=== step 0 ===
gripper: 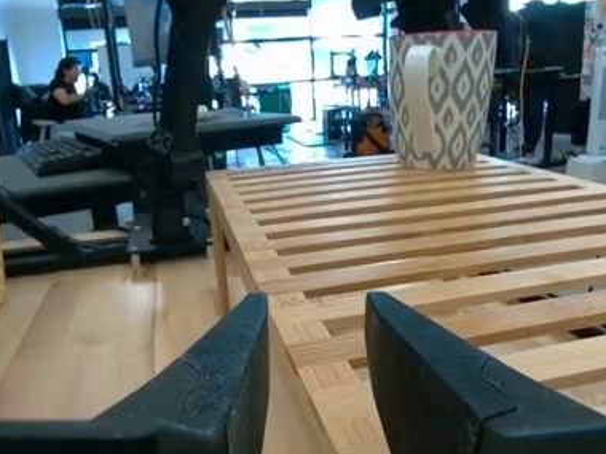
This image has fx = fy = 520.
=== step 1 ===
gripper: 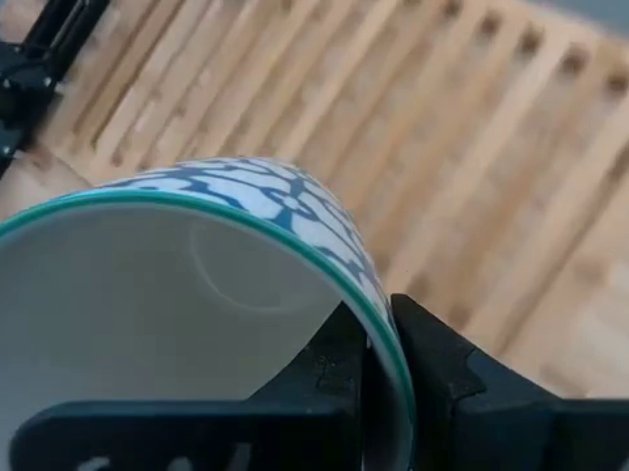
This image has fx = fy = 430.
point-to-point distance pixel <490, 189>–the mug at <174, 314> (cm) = 33.9
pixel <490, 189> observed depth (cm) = 39.3
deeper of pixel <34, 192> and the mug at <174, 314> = pixel <34, 192>
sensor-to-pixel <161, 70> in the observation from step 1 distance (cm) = 55.5
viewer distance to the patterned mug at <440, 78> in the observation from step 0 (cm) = 41.5
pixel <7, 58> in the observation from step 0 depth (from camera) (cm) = 488.3
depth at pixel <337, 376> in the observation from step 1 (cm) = 6.4
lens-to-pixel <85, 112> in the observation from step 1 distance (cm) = 59.2
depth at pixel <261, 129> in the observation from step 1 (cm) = 49.0
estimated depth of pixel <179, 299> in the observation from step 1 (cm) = 14.2
